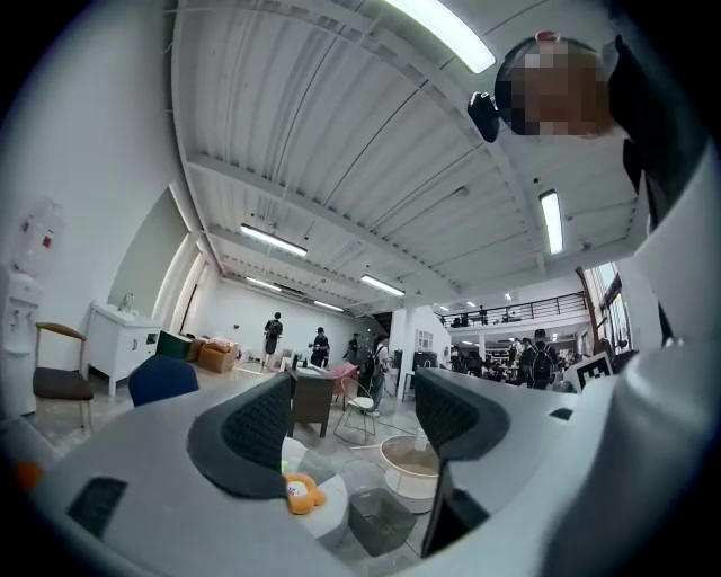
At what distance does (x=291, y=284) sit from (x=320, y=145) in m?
4.079

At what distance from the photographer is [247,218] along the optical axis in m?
2.553

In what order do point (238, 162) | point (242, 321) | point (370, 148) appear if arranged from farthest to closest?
point (242, 321) > point (238, 162) > point (370, 148)

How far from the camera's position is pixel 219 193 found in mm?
2003

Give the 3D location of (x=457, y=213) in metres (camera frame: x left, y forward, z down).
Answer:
(-1.275, 1.821, -0.939)

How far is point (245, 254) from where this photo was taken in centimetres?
389.8

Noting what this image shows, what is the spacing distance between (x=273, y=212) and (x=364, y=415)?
3.635 m

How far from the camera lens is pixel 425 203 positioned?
1817 millimetres

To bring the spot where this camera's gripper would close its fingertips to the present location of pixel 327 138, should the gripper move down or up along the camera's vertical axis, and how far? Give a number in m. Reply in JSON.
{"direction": "up", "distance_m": 1.477}

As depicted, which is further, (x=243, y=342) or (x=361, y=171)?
(x=243, y=342)

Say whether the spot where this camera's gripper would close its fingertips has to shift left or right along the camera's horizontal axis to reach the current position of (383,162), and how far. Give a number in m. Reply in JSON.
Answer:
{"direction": "right", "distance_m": 0.274}

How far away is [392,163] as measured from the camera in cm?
144.9

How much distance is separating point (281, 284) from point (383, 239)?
354.6cm

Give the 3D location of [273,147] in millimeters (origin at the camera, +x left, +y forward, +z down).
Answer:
(862, 1365, -1491)

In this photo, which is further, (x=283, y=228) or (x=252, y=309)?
(x=252, y=309)

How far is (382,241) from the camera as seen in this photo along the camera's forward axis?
8.360 ft

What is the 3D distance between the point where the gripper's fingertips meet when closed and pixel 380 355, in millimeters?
3039

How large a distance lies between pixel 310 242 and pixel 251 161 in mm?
1696

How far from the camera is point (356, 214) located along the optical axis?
2.214 metres

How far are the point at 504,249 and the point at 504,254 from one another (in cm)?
13.8

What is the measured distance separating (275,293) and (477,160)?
5.369 meters

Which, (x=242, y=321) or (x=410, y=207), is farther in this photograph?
(x=242, y=321)

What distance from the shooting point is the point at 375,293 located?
465.0 centimetres

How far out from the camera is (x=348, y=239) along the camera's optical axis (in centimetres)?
277.2

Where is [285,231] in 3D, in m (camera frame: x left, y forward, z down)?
(1.252, 2.834, -1.030)

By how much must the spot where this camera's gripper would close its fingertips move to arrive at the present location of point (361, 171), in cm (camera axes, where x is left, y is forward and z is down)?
(-5.2, 149.1, -130.6)

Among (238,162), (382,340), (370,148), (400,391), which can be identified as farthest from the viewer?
(400,391)
